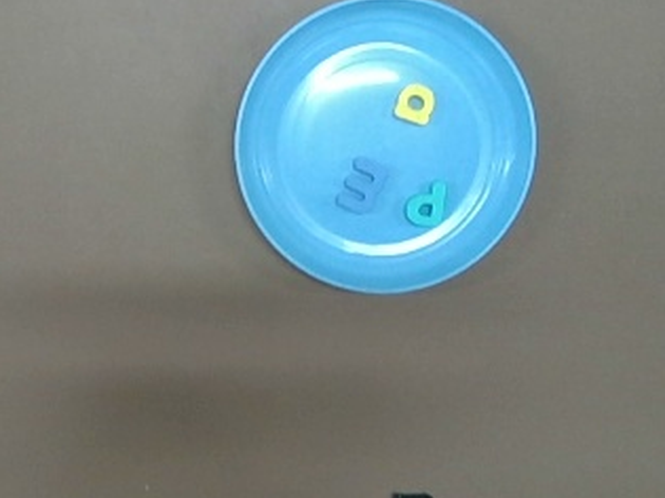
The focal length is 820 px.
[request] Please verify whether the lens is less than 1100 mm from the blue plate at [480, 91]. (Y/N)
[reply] Y
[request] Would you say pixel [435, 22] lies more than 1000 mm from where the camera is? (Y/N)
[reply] N
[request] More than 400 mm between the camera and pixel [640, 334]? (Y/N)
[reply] Y
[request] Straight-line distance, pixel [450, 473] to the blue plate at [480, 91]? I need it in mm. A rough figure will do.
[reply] Around 271 mm
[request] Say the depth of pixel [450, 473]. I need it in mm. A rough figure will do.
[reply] Around 613 mm
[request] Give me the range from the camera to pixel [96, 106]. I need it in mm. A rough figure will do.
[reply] Around 543 mm
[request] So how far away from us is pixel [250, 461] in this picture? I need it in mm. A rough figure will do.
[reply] Around 594 mm
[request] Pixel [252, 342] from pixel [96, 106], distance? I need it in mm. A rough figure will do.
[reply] Around 198 mm
